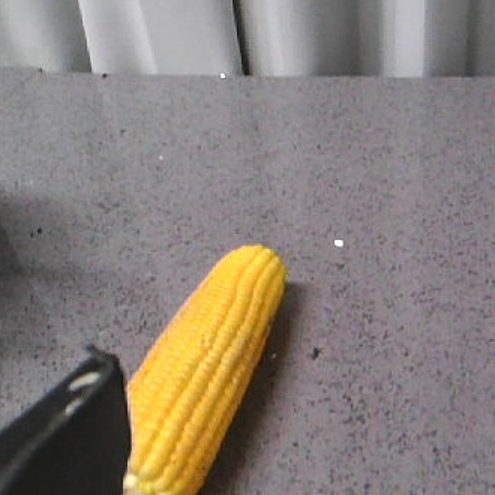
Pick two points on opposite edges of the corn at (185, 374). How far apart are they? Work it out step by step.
Real span ~ 4.8 cm
Edges: (146, 356), (240, 399)
Apparent span = sqrt((240 - 146)**2 + (399 - 356)**2) = 103 px
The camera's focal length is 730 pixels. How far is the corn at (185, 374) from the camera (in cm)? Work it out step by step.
Distance = focal length * real span / apparent span = 730 * 4.8 / 103 = 34.0 cm
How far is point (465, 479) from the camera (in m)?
0.329
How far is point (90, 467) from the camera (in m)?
0.092
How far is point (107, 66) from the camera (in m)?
0.714
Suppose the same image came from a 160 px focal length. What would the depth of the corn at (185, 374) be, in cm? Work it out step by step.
Distance = focal length * real span / apparent span = 160 * 4.8 / 103 = 7.5 cm
